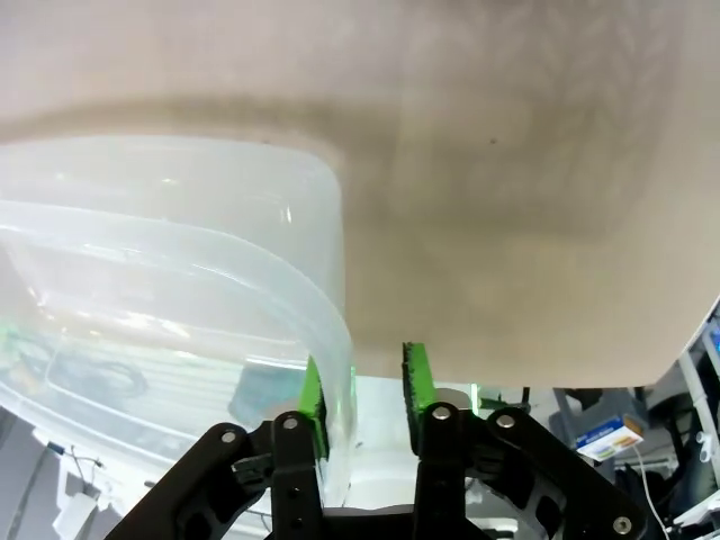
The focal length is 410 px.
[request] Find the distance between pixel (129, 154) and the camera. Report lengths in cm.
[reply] 18.7 centimeters
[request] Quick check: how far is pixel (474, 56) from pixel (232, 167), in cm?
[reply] 12.2 centimeters
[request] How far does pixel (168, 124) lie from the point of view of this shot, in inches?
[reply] 6.9 inches
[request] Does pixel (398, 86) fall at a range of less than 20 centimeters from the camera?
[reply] yes
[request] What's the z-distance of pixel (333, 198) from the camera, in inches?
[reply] 7.6 inches
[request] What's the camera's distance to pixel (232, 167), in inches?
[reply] 7.4 inches
